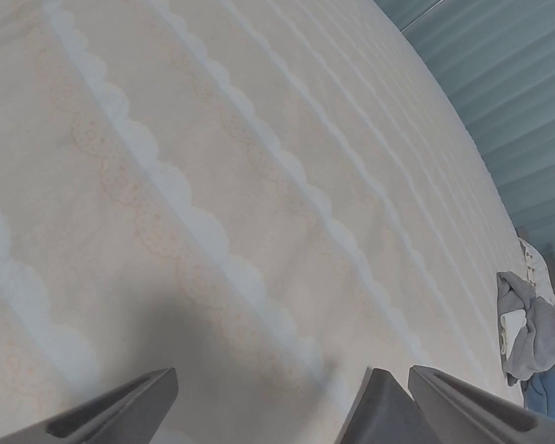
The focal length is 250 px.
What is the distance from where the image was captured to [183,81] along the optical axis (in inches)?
5.70

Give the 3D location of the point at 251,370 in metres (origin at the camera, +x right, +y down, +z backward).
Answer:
(-0.012, 0.068, -0.106)

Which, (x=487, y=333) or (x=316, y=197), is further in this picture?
(x=487, y=333)

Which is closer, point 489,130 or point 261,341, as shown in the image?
point 261,341

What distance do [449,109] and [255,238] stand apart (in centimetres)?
98.1

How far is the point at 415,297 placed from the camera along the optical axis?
202 millimetres

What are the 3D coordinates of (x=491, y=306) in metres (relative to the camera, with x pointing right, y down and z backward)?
(0.381, 0.142, -0.348)

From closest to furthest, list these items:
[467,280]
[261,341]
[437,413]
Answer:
[437,413] < [261,341] < [467,280]

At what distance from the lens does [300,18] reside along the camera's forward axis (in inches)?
11.18

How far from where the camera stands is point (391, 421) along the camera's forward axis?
118 millimetres

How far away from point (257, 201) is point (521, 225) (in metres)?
1.824

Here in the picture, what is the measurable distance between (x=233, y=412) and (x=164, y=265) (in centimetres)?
7.2

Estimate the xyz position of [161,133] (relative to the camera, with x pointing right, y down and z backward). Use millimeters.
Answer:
(-60, -47, -125)

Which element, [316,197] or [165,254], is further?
[316,197]

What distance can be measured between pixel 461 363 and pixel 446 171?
32.1cm

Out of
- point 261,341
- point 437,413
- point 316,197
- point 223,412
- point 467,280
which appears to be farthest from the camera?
point 467,280

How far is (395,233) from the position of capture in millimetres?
215

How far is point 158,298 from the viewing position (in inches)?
3.81

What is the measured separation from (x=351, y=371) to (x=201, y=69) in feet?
0.712

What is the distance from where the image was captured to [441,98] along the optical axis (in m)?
0.757

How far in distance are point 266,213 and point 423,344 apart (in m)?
0.181

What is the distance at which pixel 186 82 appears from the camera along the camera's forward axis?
0.146 m

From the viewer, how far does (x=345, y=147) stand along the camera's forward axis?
217 mm
